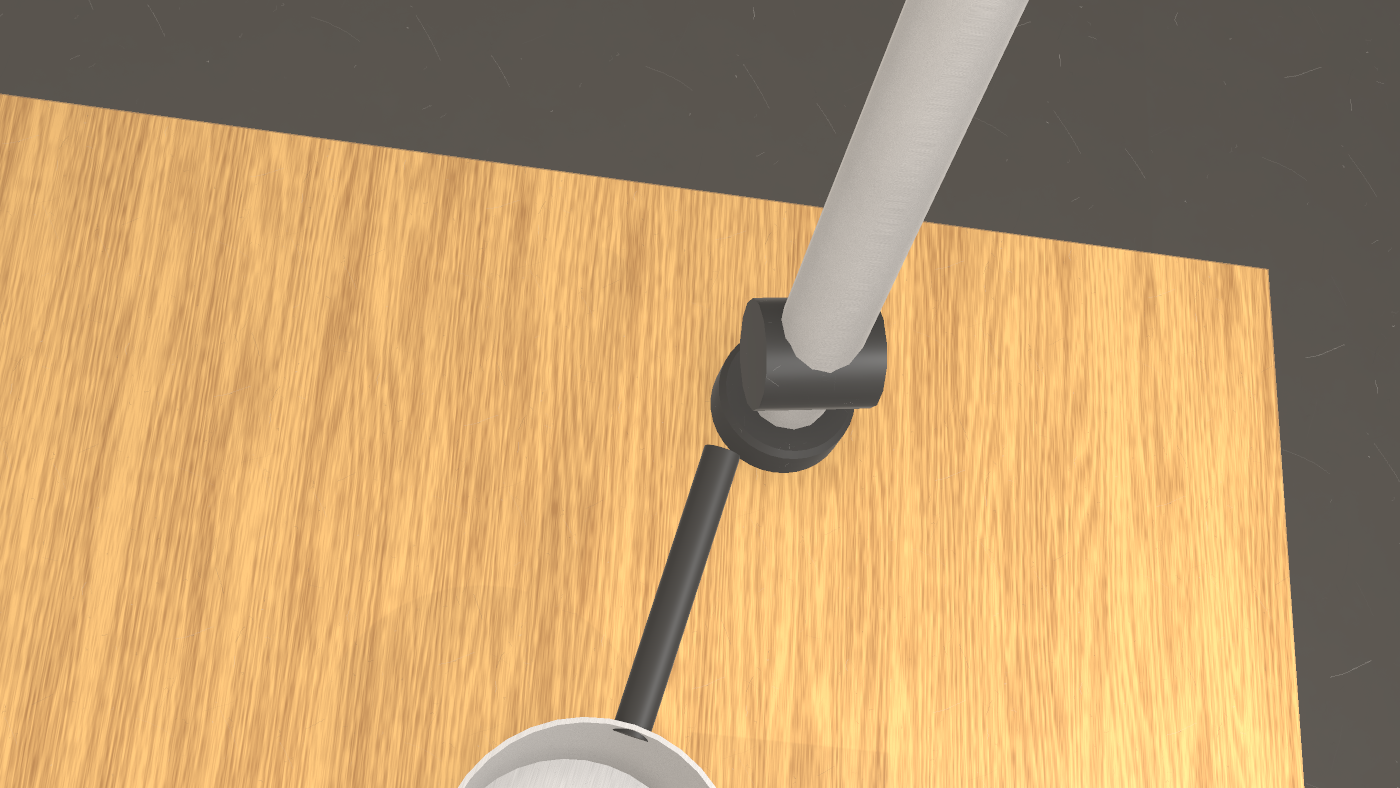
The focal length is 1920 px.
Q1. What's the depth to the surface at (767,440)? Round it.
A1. Looks like 122 centimeters.

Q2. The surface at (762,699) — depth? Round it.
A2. Approximately 119 centimeters.

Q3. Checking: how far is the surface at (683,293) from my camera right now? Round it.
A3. About 128 centimeters.

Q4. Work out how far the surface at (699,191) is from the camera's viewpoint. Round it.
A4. 131 centimeters.

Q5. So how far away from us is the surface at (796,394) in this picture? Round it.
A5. I'd estimate 115 centimeters.

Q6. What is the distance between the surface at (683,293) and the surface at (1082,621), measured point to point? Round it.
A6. Somewhere around 34 centimeters.

